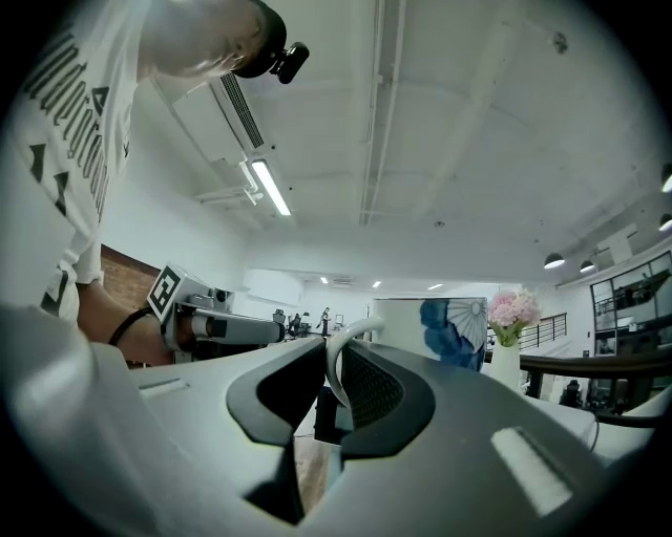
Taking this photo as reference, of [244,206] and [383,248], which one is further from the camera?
[383,248]

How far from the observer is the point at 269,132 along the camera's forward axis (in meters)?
1.687

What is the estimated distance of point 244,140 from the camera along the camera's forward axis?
4.235ft

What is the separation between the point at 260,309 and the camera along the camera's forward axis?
15.366 ft

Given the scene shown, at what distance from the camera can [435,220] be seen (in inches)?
137.75

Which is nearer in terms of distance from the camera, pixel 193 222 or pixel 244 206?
pixel 193 222

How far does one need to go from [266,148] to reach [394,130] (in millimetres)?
1824

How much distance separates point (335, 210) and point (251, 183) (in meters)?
1.950

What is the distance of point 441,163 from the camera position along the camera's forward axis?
202.8cm

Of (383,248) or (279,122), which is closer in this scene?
(279,122)

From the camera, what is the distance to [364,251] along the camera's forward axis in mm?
3661

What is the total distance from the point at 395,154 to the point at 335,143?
931 mm

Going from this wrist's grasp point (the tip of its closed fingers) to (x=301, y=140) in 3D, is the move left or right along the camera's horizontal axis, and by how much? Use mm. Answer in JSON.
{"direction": "left", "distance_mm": 497}

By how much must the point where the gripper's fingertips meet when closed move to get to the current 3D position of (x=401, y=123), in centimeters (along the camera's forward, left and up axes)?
(146.1, -83.7, 190.5)

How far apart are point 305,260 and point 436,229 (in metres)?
3.393

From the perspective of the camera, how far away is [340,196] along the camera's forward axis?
2983 mm

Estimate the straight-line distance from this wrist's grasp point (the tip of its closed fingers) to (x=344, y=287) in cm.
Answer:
592.0

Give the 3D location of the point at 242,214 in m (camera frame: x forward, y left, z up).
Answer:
(3.225, 2.210, 1.159)

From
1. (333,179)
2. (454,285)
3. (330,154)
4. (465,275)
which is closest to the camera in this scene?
(330,154)

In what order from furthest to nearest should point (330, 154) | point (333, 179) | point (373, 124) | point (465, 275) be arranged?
point (465, 275) > point (333, 179) > point (330, 154) > point (373, 124)

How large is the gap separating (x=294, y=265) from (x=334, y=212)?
155.6 centimetres

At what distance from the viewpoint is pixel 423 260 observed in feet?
11.654

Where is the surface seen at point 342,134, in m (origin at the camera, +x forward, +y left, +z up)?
(1.751, -0.064, 1.729)

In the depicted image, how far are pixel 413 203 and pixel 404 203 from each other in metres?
0.185

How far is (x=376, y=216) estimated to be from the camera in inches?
148.51

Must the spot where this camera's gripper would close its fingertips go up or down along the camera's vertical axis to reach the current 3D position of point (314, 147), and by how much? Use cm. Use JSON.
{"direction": "up", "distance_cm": 174.7}

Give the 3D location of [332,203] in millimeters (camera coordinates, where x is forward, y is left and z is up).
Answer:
(3211, 120, 1286)
